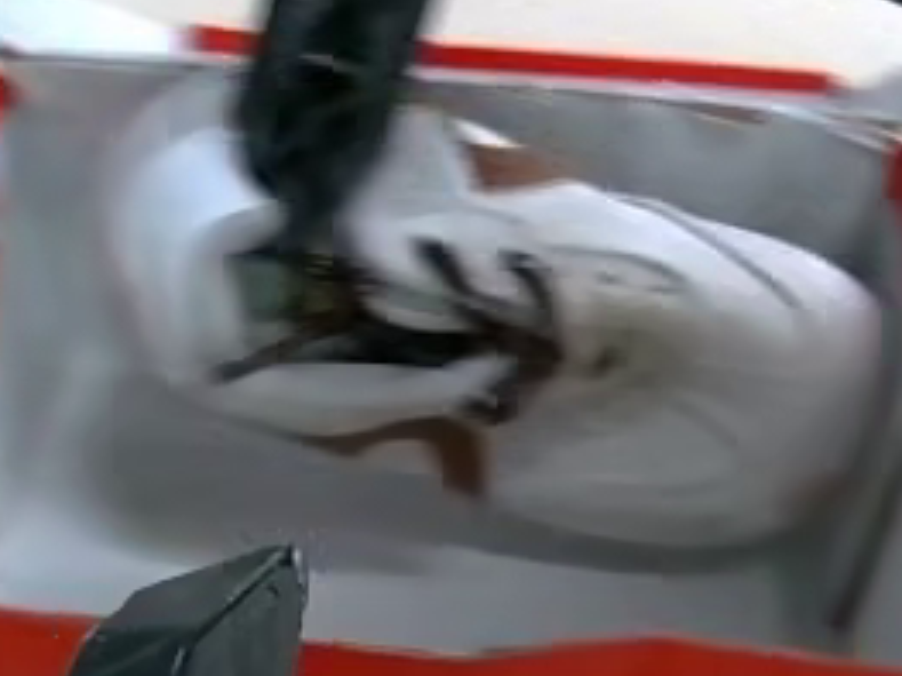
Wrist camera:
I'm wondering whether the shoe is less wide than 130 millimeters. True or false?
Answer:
true
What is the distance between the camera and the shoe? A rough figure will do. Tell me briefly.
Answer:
It's 242 millimeters away.
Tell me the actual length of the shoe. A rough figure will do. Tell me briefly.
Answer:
Probably 142 millimeters.
